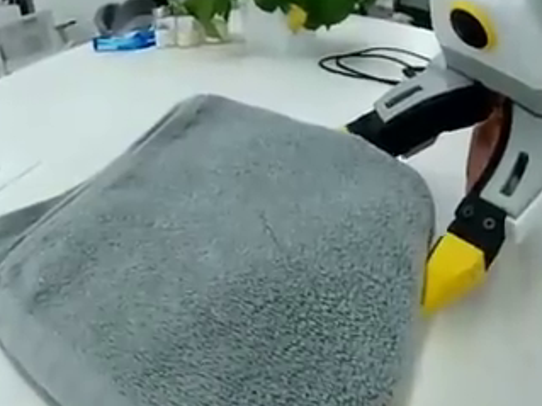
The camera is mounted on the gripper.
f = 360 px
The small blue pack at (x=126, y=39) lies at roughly 682 mm from the camera.
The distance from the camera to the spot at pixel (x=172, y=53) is 630 mm.
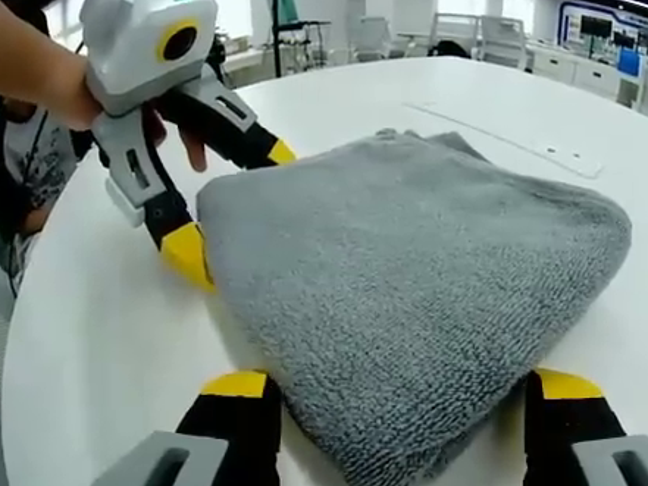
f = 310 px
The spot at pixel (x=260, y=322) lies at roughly 112 mm from the camera.
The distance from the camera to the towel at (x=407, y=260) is 118 mm.
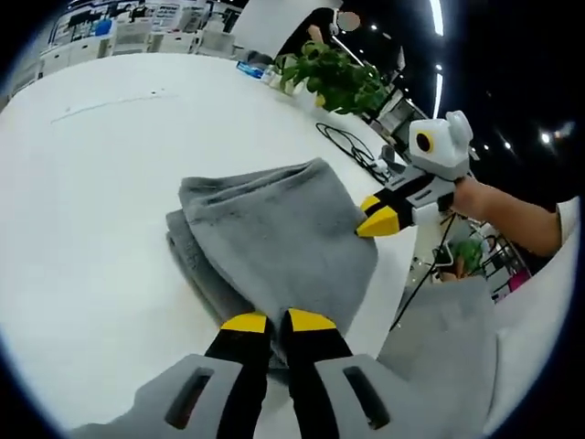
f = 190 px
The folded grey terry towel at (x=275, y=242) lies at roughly 149 mm from the camera.
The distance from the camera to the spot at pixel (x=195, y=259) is 138 mm.
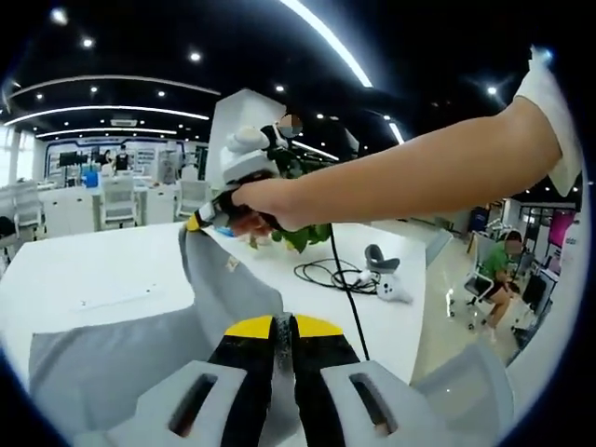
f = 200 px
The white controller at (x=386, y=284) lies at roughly 578 mm from the camera.
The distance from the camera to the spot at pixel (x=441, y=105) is 2522 mm.
